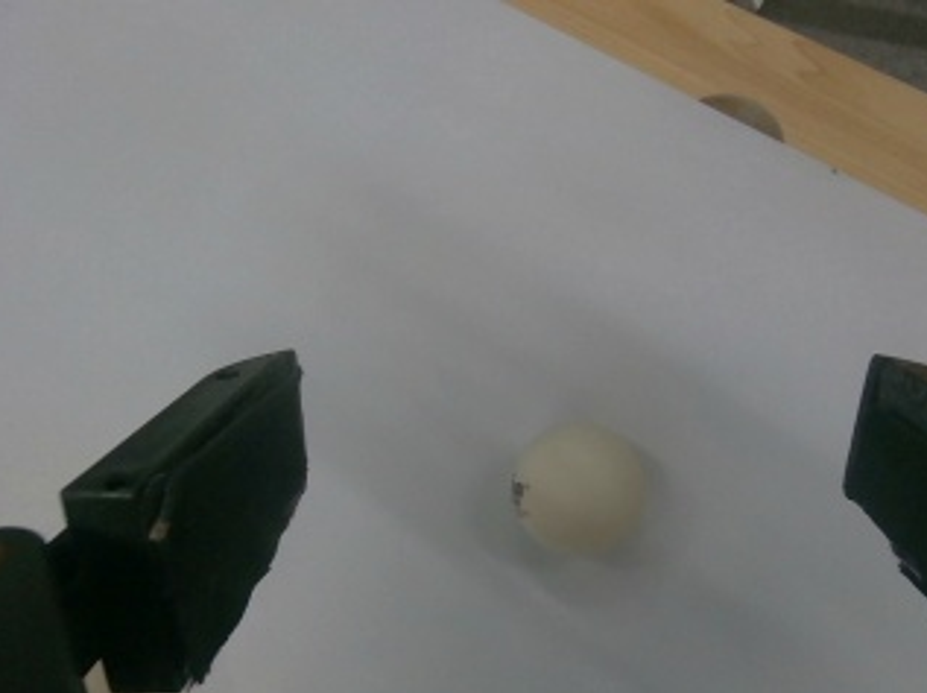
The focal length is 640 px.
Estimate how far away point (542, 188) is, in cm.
26.8
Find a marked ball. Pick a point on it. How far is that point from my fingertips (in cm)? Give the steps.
Where the fingertips would meet: pixel (561, 387), depth ≈ 11.2 cm
Marked ball: pixel (580, 489), depth ≈ 17.9 cm
Forward = object depth - fingertip depth = 17.9 - 11.2 = 6.7 cm
Right of the fingertips ≈ 1.1 cm
Down from the fingertips ≈ 3.3 cm
Distance = sqrt(forward^2 + right^2 + down^2) = sqrt(6.7^2 + 1.1^2 + 3.3^2) = 7.5 cm
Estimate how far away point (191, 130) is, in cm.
27.2
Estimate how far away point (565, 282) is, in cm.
25.0
